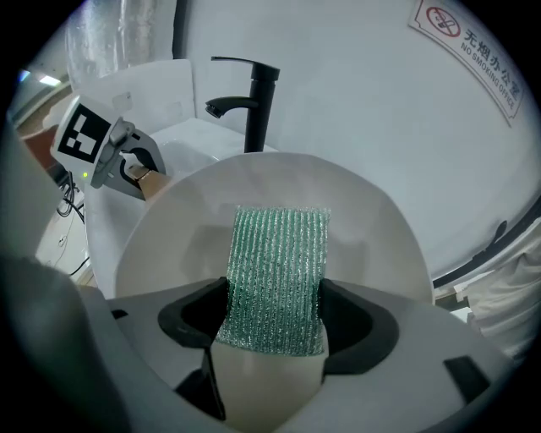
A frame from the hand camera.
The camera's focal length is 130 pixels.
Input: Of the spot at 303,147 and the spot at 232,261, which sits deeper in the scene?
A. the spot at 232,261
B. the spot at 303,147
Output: B
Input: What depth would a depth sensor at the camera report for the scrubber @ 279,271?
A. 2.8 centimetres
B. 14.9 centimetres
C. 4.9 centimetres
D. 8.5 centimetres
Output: D
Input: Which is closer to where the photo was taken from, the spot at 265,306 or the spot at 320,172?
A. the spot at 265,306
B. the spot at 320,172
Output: A
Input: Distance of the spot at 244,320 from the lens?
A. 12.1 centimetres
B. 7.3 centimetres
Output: B
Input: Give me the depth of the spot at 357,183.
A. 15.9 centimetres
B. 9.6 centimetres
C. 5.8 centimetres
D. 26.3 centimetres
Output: A
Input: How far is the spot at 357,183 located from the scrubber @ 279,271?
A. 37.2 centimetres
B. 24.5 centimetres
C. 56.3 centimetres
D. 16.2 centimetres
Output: D
